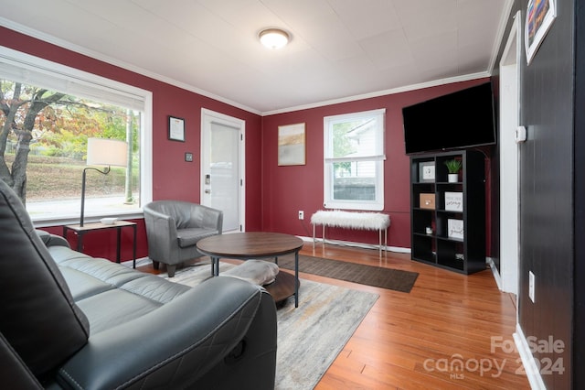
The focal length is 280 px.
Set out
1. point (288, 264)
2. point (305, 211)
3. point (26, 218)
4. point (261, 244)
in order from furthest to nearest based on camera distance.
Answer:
point (305, 211) > point (288, 264) > point (261, 244) > point (26, 218)

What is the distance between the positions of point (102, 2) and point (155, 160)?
177cm

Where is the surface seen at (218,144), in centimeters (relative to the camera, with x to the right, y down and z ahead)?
(-119, -82, 452)

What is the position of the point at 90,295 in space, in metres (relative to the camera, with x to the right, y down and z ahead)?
(-0.92, 0.46, 1.27)

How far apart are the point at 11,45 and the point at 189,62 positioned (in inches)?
59.3

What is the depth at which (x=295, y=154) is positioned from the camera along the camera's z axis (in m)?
5.03

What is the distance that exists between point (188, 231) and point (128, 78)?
1930mm

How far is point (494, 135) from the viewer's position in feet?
9.17

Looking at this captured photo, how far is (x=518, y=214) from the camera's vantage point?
5.82ft

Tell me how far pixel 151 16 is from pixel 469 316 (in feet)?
11.4

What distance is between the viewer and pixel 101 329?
96cm

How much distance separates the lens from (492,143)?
9.20ft

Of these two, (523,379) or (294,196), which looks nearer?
(523,379)

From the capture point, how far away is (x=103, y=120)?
126 inches

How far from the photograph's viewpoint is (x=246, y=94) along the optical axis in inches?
170

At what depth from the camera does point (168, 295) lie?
1.26 meters

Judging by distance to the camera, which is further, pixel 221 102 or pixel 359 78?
pixel 221 102

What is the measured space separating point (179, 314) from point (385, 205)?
3.84m

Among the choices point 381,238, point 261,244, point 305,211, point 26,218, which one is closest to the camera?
point 26,218

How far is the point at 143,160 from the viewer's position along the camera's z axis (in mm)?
3477

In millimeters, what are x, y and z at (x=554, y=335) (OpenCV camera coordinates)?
(1049, 562, 1117)

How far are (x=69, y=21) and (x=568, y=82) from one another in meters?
3.40

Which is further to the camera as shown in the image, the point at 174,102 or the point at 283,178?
the point at 283,178
